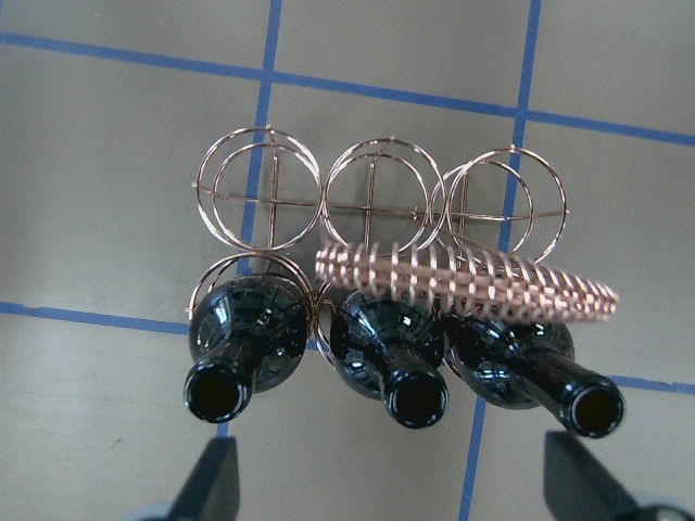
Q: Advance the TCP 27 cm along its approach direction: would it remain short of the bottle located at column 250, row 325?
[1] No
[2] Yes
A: [1]
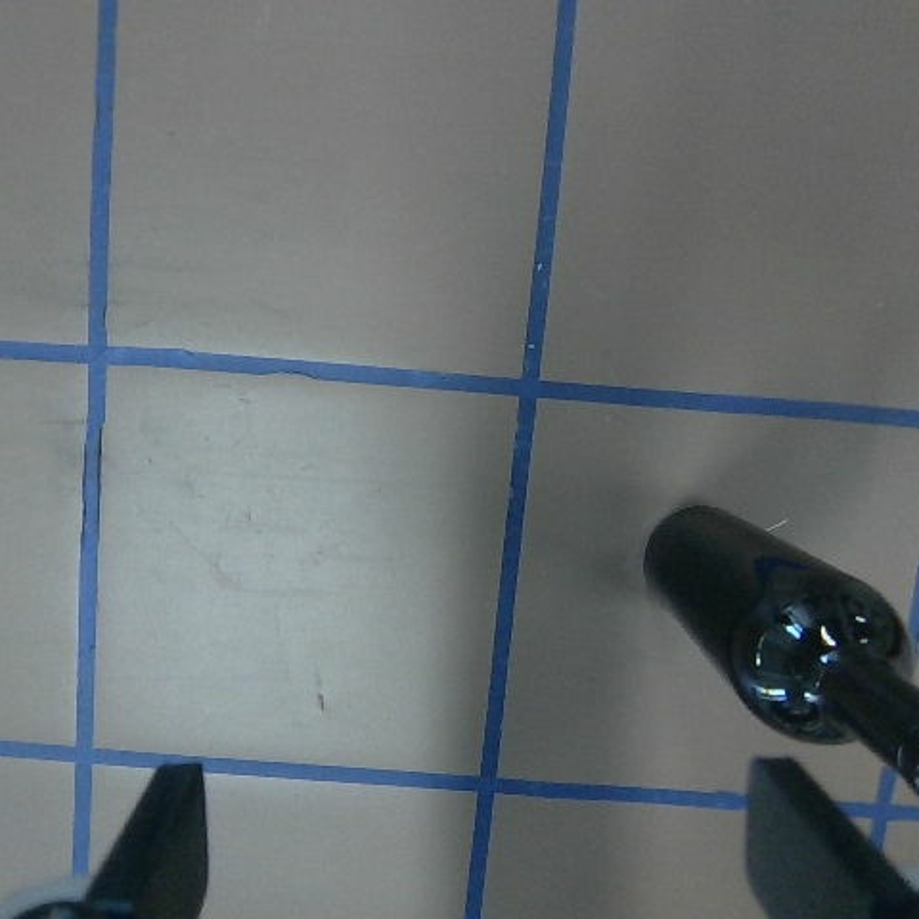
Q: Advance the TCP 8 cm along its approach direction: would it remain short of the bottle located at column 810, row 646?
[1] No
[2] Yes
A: [2]
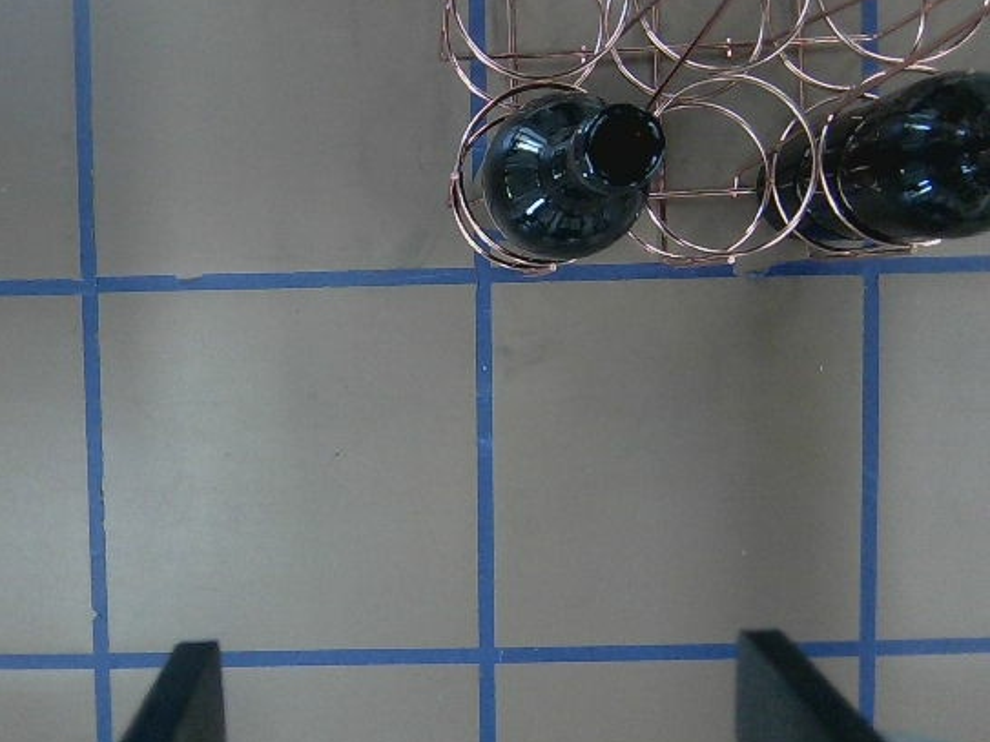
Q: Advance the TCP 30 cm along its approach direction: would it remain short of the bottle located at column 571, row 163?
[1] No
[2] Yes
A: [1]
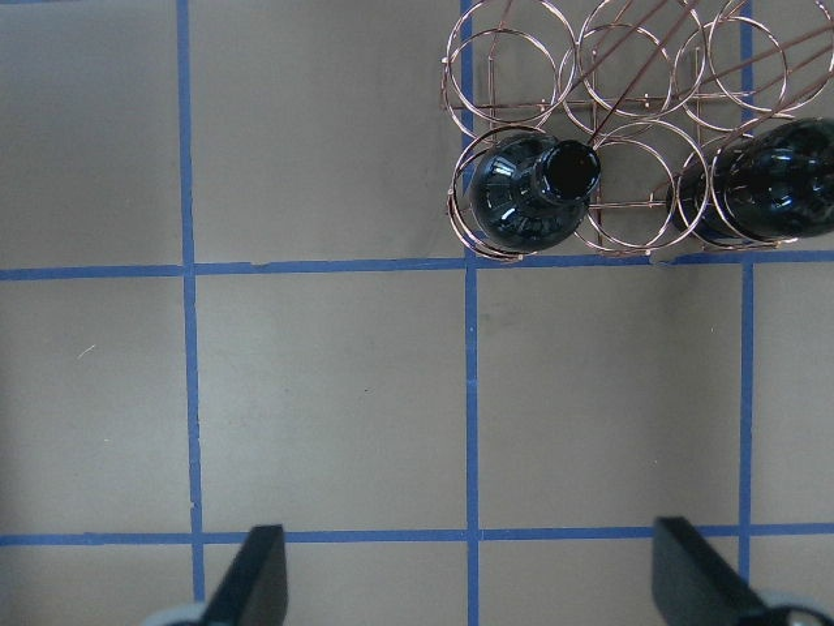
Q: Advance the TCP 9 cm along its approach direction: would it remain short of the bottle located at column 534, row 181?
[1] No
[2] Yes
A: [2]
